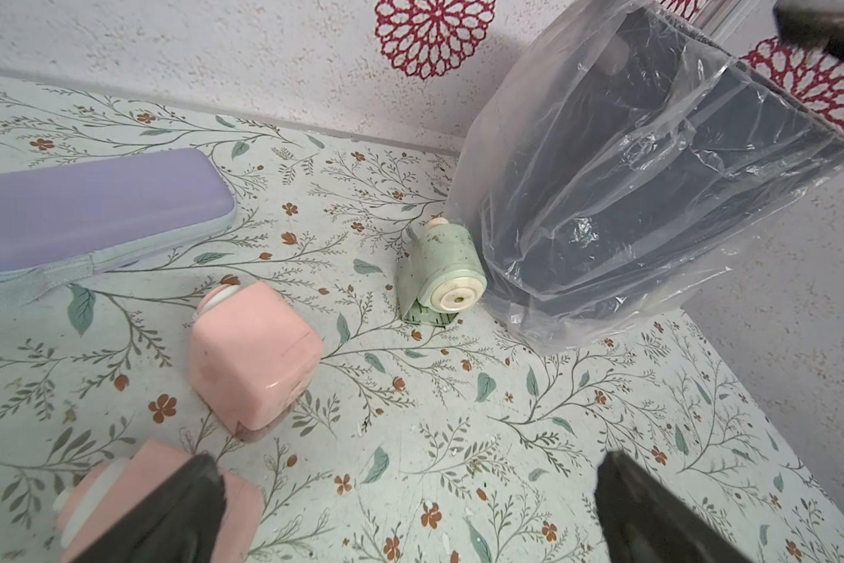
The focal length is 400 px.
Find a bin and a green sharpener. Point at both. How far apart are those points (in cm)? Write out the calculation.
Bin: at (650, 190), depth ≈ 30.5 cm
Green sharpener: at (444, 270), depth ≈ 33.8 cm
Difference in the image plane ≈ 16.7 cm
Depth difference = 33.8 - 30.5 = 3.3 cm
Distance = sqrt(difference in the image plane^2 + depth difference^2) = sqrt(16.7^2 + 3.3^2) = 17.0 cm
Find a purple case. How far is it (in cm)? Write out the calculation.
Position in the image: (85, 215)
Edge pixels: (70, 164), (87, 277)
Apparent size = sqrt((87 - 70)^2 + (277 - 164)^2) = 114 px
Physical size ≈ 7.7 cm
Depth = focal length * physical size / apparent size = 400 * 7.7 / 114 = 27.0 cm
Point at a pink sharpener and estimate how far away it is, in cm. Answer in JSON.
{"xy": [136, 478], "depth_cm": 16.9}
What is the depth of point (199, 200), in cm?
32.3
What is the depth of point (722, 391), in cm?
52.0
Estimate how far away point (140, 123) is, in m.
0.40
